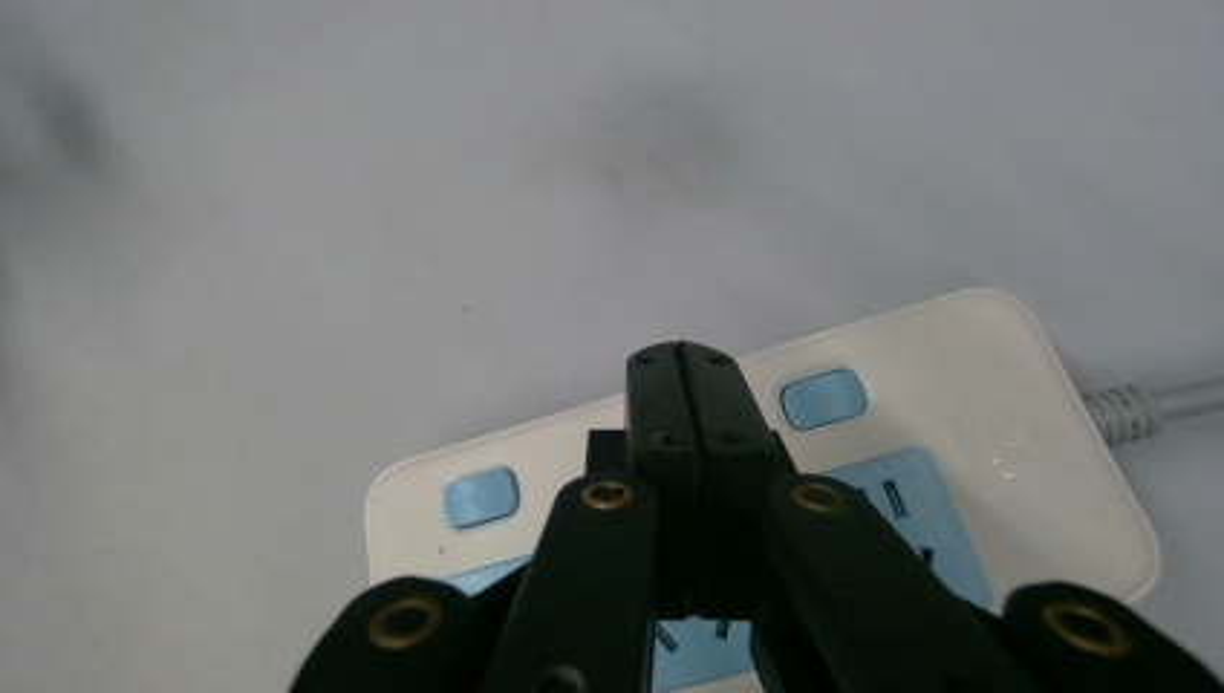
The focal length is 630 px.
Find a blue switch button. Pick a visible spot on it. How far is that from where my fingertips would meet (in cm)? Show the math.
Where the fingertips would meet: at (660, 382), depth ≈ 11.2 cm
Blue switch button: at (483, 498), depth ≈ 15.2 cm
Ahead = object depth − fingertip depth = 15.2 − 11.2 = 4.0 cm
Right of the fingertips ≈ -4.0 cm
Down from the fingertips ≈ 3.0 cm
Distance = √(ahead² + right² + down²) = √(4.0² + (-4.0)² + 3.0²) = 6.4 cm
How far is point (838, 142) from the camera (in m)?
0.192
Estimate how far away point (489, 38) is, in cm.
24.2
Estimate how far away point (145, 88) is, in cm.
28.3
